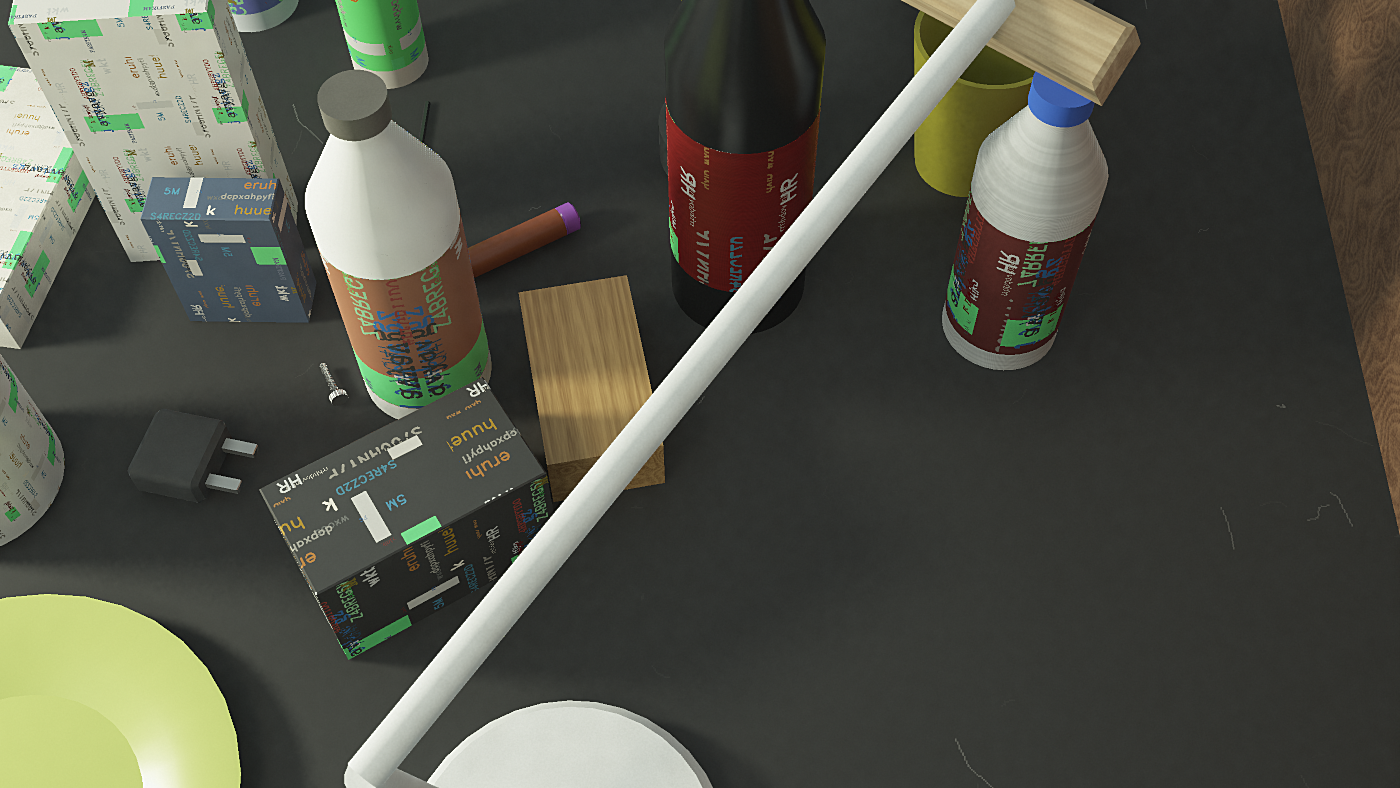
- From where this photo was taken, how far away is the bottle at (1025, 230)?
Options: 15 in | 29 in
- 29 in
- Q: distance between the bottle at (1025, 230) and the charger at (186, 456)?
Options: 34 in | 17 in | 9 in
- 17 in
- Find the depth of the box at (230, 248).
Options: 31 in | 14 in
- 31 in
- Distance of the charger at (186, 456) from camera < 50 in?
Options: Yes | No
- Yes
- From this vantage point, how far off is the spot at (968, 529)?
Options: 65 in | 45 in | 31 in
- 31 in
- the depth at the spot at (33, 349)?
Options: 57 in | 19 in | 98 in | 33 in
- 33 in
- Estimate the camera's range to the spot at (633, 383).
Options: 31 in | 48 in
- 31 in
- How far from the camera would you say the spot at (965, 592) is?
Options: 51 in | 18 in | 30 in
- 30 in
